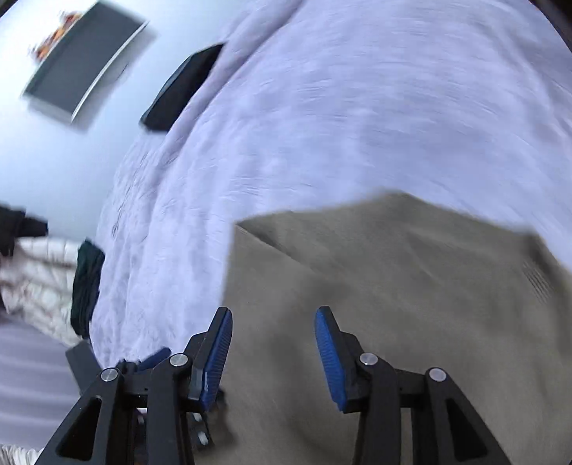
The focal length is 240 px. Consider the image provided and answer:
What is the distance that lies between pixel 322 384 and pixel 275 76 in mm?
437

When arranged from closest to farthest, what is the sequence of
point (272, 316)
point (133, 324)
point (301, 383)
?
point (301, 383) → point (272, 316) → point (133, 324)

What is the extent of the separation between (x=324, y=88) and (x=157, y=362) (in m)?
0.429

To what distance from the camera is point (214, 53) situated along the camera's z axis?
0.540 metres

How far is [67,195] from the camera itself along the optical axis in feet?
3.278

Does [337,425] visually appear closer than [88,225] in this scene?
Yes

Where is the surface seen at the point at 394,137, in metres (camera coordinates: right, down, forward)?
(0.107, -0.095, 0.210)

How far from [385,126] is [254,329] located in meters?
0.245

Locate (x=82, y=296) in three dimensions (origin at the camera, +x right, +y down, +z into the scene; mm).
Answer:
(-644, 188, 545)

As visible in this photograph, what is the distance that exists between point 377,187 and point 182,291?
27.0 cm

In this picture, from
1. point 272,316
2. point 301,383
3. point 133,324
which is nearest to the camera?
point 301,383

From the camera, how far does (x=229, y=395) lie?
8.28 inches

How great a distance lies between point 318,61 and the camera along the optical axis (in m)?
0.313

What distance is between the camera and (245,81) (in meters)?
0.400

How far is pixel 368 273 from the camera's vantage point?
0.185m

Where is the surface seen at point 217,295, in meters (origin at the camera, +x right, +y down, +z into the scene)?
(-0.079, 0.072, 0.265)

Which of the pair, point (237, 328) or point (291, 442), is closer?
point (291, 442)

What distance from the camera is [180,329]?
283 mm

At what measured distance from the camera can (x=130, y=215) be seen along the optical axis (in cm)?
49.3

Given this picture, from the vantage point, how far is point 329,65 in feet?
0.972

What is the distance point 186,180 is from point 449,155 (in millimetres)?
377

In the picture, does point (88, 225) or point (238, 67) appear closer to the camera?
point (238, 67)

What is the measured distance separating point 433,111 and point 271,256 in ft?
0.756
